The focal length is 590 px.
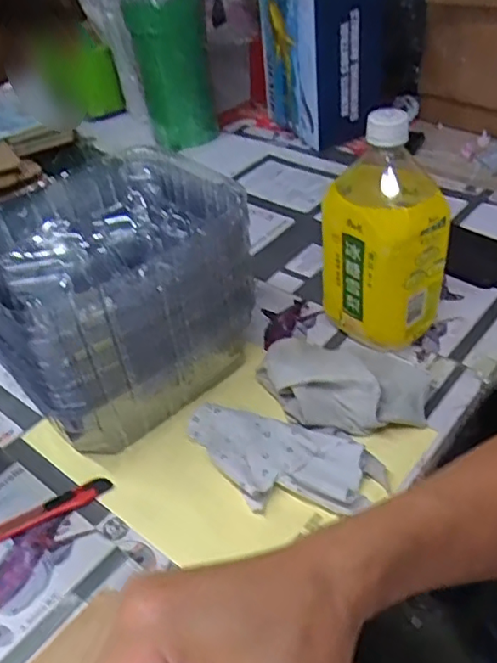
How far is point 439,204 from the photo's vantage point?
0.481 metres

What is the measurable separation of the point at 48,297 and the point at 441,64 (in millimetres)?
723

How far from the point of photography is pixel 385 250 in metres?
0.477

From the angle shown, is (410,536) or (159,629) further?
(410,536)

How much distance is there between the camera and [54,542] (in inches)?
17.15

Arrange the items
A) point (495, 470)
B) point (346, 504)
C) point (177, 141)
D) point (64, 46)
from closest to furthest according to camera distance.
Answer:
1. point (495, 470)
2. point (346, 504)
3. point (177, 141)
4. point (64, 46)

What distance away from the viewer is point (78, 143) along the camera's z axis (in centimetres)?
96.9

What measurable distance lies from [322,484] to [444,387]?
156mm

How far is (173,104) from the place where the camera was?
0.902 m

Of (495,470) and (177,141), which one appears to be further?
(177,141)

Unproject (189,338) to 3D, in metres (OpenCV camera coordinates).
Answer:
(-0.047, 0.006, 0.481)

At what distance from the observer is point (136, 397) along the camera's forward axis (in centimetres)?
46.6

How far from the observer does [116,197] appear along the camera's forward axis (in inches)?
21.96

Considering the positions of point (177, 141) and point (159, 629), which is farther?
point (177, 141)

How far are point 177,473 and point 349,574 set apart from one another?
0.811 ft

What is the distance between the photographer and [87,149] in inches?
37.89

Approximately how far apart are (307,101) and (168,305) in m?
0.523

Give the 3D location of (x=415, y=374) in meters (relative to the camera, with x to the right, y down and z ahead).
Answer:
(0.145, 0.038, 0.517)

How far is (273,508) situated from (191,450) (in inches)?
3.44

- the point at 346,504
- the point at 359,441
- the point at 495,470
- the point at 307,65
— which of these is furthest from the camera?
the point at 307,65

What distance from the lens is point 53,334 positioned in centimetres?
40.9

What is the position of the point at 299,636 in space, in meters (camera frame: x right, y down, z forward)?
(0.019, 0.114, 0.216)

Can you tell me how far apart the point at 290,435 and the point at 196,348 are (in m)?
0.105
